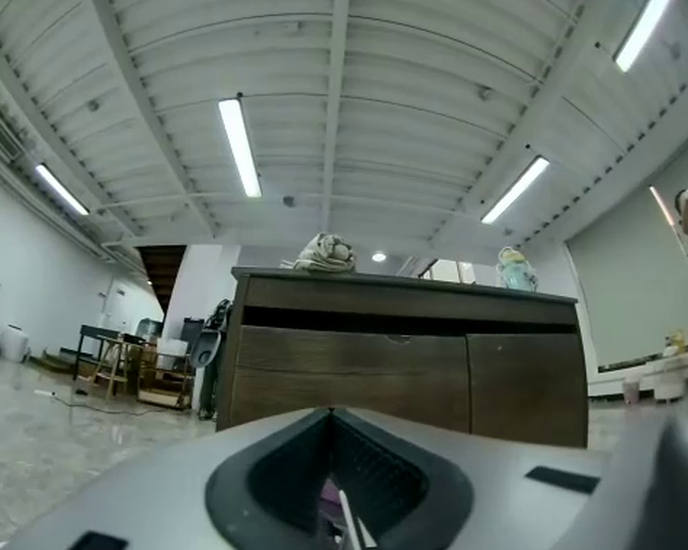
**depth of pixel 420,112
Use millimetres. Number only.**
1908

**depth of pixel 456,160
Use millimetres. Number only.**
2376

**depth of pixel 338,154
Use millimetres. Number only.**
2402

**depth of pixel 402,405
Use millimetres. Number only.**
280

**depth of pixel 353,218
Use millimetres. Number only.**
3412

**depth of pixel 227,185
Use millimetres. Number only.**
2693

